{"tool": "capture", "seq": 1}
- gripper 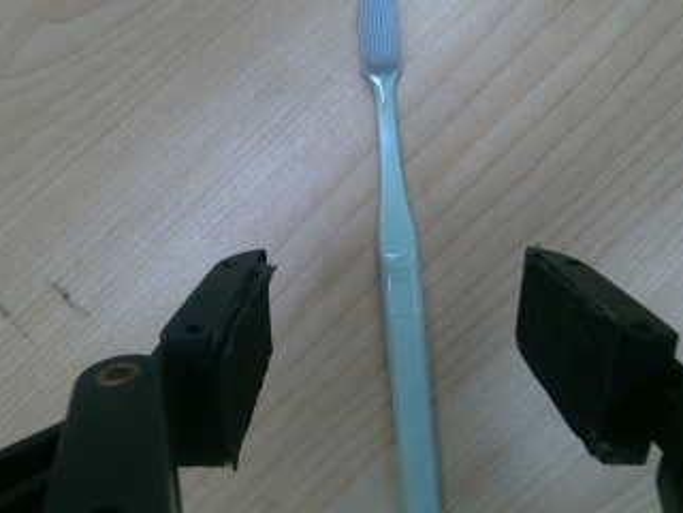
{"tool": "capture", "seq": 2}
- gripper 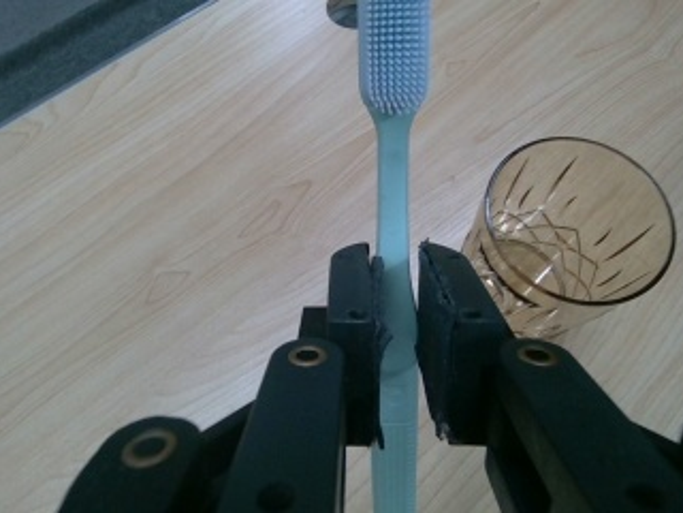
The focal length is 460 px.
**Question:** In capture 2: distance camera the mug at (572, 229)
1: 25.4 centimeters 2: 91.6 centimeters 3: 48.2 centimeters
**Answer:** 1

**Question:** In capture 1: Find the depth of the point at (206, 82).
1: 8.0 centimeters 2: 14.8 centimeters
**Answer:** 2

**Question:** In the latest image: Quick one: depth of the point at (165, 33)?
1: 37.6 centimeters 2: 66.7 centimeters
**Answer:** 1

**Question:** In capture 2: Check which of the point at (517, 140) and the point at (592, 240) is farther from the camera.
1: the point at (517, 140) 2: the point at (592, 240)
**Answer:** 1

